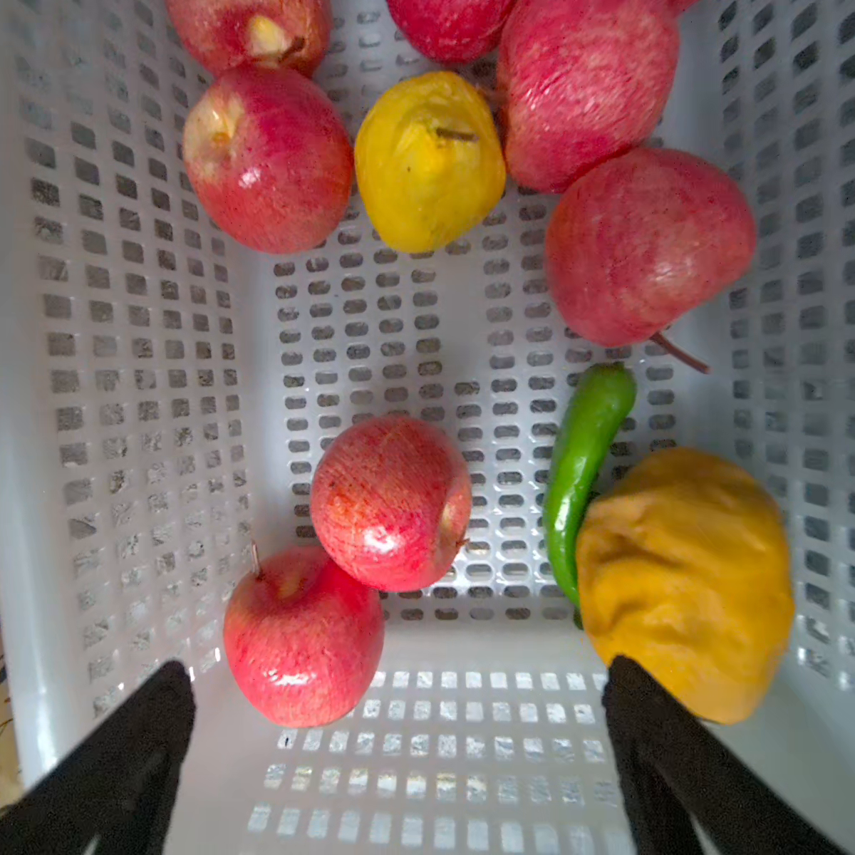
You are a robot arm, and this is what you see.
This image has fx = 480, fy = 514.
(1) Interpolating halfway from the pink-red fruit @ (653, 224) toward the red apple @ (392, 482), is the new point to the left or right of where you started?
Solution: left
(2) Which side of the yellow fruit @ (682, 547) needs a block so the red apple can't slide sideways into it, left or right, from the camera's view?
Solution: left
